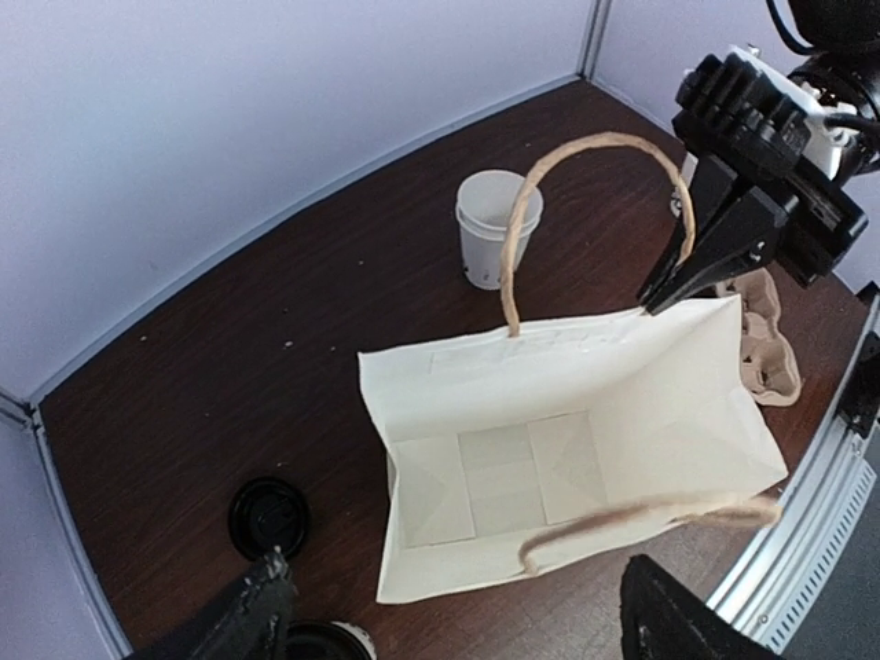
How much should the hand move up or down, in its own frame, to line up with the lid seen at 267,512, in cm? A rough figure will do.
24 down
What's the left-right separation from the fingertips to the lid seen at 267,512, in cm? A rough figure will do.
19 left
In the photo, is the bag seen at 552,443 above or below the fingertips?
above
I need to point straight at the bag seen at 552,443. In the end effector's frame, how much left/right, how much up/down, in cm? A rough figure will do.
10 right, 19 down
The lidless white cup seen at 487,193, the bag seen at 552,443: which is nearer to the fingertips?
bag
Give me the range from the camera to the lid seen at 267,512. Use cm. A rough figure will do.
42
